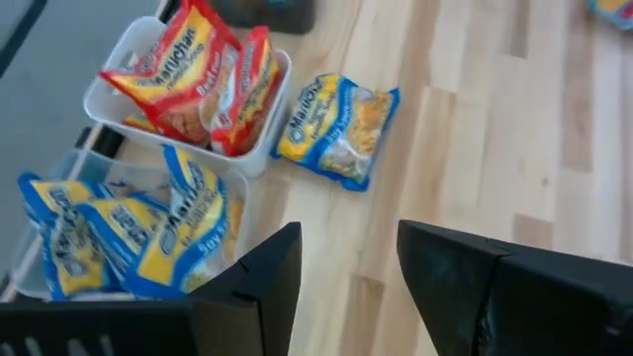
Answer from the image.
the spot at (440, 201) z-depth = 382 mm
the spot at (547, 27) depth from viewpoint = 470 mm
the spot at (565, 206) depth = 379 mm
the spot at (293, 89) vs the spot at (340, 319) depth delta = 96 mm
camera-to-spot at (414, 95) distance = 431 mm
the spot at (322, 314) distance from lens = 341 mm
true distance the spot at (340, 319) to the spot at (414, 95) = 298 mm
